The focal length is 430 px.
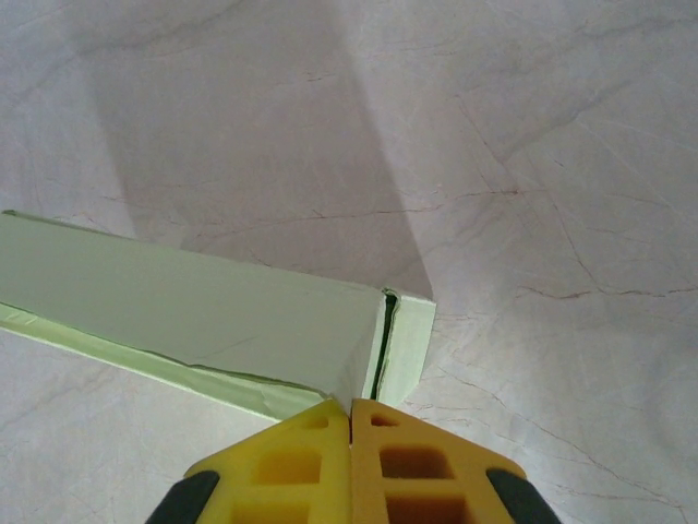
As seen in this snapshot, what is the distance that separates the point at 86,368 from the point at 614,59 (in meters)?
0.33

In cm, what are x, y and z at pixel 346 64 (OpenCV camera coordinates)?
(0.1, -11.0, 23.7)

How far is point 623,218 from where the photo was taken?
18.6cm

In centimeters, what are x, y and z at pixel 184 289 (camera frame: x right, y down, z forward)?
(-4.3, 0.7, 11.7)

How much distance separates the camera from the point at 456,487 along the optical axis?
0.06m

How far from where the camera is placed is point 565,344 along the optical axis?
0.19m

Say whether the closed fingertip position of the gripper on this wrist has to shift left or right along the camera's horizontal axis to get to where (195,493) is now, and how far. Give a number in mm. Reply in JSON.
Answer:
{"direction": "left", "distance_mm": 22}

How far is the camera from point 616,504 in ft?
0.57

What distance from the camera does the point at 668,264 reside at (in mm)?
179

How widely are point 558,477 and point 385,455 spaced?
0.495ft

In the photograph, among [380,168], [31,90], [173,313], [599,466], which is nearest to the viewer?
[173,313]

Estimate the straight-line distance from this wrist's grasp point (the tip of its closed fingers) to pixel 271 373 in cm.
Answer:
2.1

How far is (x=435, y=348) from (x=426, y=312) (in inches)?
0.73

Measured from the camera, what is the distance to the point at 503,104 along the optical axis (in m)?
0.21

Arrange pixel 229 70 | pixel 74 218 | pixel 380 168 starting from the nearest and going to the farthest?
pixel 380 168 < pixel 229 70 < pixel 74 218

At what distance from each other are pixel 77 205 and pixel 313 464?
0.917 feet

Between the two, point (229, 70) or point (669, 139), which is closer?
point (669, 139)

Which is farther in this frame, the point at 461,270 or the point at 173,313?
the point at 461,270

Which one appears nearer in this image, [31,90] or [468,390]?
[468,390]

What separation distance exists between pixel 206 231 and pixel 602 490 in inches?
9.04

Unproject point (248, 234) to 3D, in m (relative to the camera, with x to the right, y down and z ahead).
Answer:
(-0.054, -0.017, 0.240)

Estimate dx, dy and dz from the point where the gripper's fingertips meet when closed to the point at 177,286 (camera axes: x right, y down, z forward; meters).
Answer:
(-0.047, -0.029, 0.025)

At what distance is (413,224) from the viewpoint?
0.700 feet

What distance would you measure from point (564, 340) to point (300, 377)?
0.14 m

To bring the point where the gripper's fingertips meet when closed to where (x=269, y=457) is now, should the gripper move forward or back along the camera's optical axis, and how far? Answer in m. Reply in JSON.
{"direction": "back", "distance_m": 0.022}

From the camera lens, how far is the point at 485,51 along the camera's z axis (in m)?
0.21

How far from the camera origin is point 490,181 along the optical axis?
0.20m
